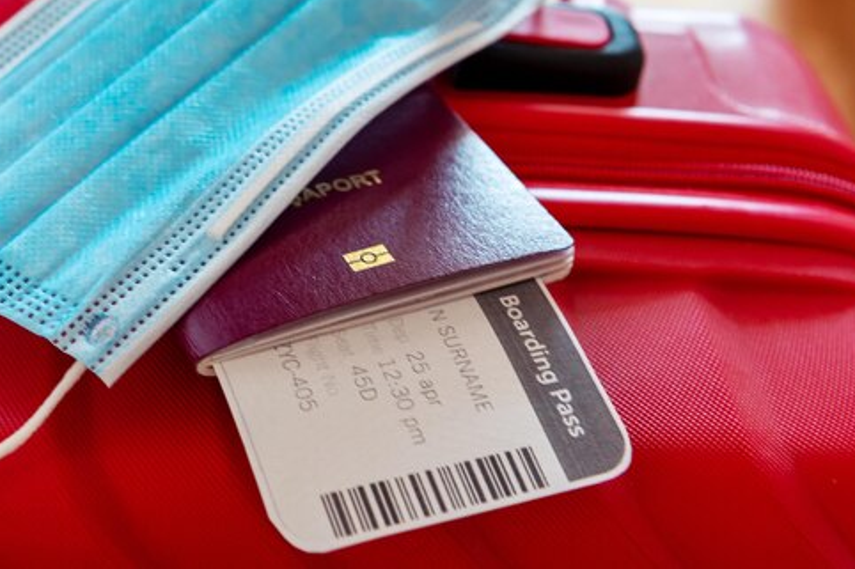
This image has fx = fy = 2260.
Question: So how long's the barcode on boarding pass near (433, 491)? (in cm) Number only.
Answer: 4.9

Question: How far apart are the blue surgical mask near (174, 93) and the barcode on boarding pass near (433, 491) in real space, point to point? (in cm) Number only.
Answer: 12.7

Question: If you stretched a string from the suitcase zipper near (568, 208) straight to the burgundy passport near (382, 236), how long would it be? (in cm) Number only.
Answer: 5.6

